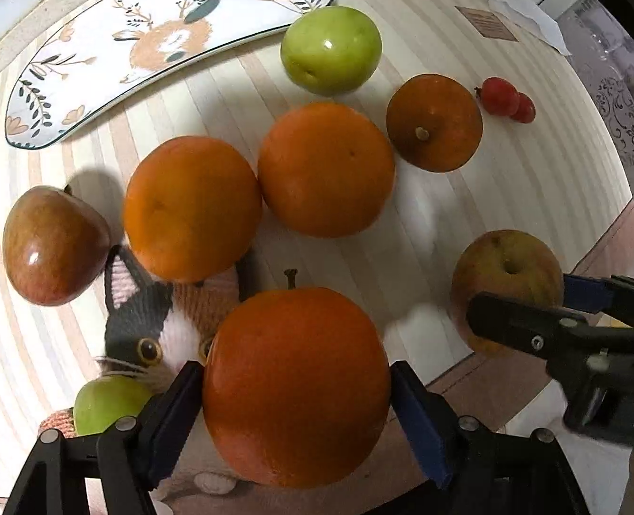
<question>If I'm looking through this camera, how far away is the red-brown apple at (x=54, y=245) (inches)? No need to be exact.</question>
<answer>4 inches from the camera.</answer>
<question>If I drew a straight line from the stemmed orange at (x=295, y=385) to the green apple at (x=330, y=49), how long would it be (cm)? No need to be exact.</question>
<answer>Close to 15 centimetres.</answer>
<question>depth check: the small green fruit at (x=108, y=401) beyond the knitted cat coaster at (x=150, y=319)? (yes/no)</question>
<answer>No</answer>
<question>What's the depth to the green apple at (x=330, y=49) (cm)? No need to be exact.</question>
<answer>Looks like 12 centimetres.</answer>
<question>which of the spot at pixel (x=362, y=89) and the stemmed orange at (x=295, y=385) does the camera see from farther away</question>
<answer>The spot at pixel (x=362, y=89) lies farther out.</answer>
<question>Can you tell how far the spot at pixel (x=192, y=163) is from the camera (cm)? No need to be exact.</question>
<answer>It's about 10 centimetres away.</answer>
